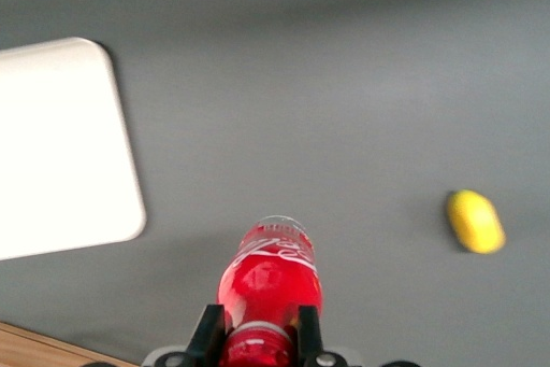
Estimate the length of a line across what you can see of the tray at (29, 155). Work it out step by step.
Physical size ≈ 27.2 cm
Edges: (9, 49), (41, 253)
Size in the image = √((41 − 9)² + (253 − 49)²) = 206 px
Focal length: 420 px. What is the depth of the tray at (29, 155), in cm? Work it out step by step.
Distance = focal length × physical size ÷ size in the image = 420 × 27.2 ÷ 206 = 55.5 cm
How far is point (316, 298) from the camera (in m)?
0.174
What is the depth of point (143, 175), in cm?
55.3
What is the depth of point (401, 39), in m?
0.524
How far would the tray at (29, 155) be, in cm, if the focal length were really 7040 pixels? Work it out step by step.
Distance = focal length × physical size ÷ size in the image = 7040 × 27.2 ÷ 206 = 929.6 cm
